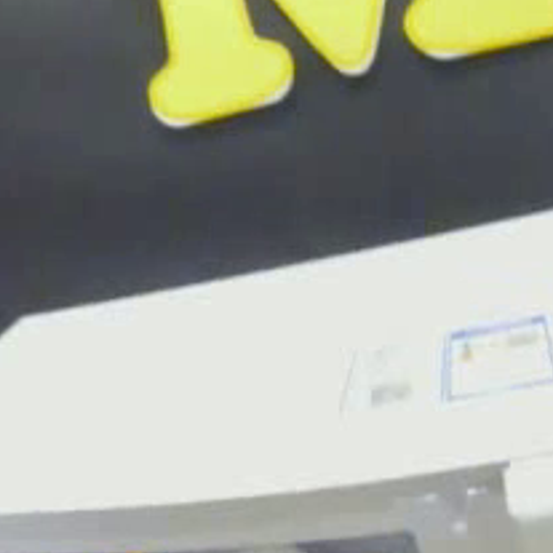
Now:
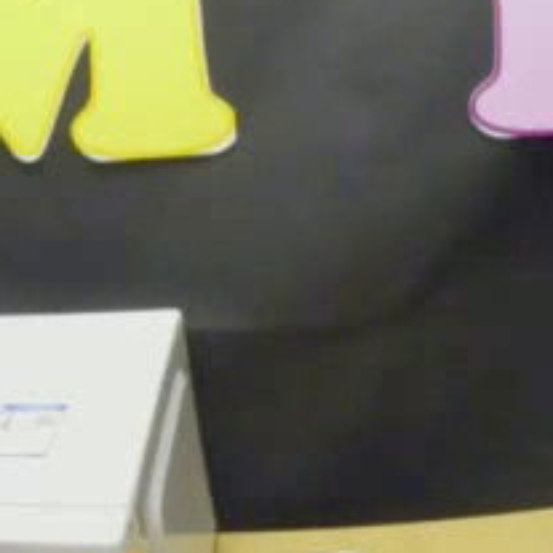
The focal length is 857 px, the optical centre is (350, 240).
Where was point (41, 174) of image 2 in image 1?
[372, 88]
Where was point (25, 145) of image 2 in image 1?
[348, 55]
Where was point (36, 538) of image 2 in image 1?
out of view
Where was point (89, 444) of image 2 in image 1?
out of view
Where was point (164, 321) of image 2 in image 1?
out of view
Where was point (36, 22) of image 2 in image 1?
out of view
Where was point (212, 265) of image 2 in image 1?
out of view
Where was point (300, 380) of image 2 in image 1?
out of view
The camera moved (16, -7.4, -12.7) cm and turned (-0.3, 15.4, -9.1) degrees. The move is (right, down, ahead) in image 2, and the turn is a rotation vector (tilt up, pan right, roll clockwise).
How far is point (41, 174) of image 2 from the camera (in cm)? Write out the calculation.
Match in image 1: (372, 88)
Lens distortion: too large to triangulate
Depth ≈ 74.2 cm
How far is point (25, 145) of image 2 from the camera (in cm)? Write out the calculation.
Match in image 1: (348, 55)
Lens distortion: too large to triangulate
Depth ≈ 73.7 cm
